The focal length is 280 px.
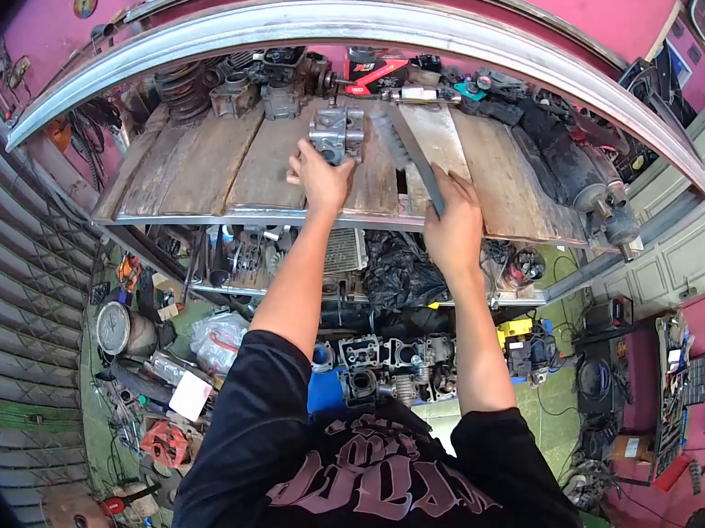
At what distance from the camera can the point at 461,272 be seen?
0.334m

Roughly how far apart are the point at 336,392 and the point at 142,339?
50.18 inches

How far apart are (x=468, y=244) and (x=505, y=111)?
0.591 metres

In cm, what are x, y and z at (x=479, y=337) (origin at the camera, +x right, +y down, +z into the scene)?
(16.6, 9.7, 33.5)

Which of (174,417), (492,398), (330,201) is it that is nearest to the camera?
(492,398)

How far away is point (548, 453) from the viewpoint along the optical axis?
1096 millimetres

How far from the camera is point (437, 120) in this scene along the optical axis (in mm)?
644

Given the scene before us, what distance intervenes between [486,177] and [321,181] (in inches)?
15.32

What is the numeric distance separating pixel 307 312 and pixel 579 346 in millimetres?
1935

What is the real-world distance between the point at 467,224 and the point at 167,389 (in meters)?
1.310

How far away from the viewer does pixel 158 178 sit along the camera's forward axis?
0.543m

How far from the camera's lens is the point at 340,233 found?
0.850 metres

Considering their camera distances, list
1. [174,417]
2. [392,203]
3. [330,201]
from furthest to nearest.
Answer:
[174,417]
[392,203]
[330,201]

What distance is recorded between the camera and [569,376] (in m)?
1.334

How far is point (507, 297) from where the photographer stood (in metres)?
1.060

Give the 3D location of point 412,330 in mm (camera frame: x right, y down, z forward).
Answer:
(289, 325, 1315)

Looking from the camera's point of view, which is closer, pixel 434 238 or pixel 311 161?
pixel 434 238

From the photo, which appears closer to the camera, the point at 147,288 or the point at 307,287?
the point at 307,287

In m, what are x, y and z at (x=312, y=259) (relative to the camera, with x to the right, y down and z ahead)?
(-0.058, -0.006, 0.399)

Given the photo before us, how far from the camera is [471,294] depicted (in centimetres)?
33.6

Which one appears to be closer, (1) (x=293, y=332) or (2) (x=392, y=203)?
(1) (x=293, y=332)

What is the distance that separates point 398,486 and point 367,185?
0.511 meters

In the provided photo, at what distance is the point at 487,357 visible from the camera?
0.330 m
